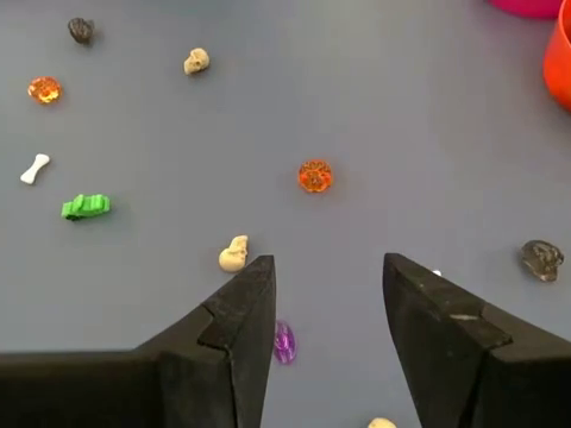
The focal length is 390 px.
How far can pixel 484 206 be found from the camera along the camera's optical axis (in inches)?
9.74

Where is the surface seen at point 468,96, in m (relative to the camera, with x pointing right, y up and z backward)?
(0.136, 0.087, -0.284)

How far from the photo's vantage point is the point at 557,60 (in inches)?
10.22

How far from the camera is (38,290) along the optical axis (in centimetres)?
25.6

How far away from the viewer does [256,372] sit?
8.1 cm

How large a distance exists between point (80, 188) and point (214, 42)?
166 mm

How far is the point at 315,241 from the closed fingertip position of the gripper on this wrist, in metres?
0.141

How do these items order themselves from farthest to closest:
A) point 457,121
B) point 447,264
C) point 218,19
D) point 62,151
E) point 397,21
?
point 218,19 > point 397,21 > point 62,151 > point 457,121 > point 447,264

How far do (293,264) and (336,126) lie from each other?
10.9 centimetres

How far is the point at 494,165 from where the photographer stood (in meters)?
0.258

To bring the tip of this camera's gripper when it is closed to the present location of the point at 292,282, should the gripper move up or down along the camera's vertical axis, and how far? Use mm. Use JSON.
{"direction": "down", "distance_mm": 24}

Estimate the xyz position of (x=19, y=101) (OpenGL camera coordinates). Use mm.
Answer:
(-227, 96, -330)

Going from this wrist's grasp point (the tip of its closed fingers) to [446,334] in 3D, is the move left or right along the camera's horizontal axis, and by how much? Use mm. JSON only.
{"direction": "right", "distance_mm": 17}

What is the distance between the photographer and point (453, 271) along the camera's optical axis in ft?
0.762

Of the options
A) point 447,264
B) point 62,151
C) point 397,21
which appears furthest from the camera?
point 397,21

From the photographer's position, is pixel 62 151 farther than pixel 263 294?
Yes

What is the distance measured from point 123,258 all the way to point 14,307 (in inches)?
2.97

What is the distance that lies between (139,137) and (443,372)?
283mm

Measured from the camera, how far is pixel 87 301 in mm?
249

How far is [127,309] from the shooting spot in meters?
0.244

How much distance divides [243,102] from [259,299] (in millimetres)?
248

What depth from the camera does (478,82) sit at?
288mm

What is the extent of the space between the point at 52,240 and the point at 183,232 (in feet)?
0.309

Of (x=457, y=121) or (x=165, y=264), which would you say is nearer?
(x=165, y=264)

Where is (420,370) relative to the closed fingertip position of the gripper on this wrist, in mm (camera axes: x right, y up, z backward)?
(17, -15, 27)

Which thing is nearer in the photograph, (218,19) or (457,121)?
(457,121)

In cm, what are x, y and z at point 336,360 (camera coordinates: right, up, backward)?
(2.9, -8.3, -21.9)
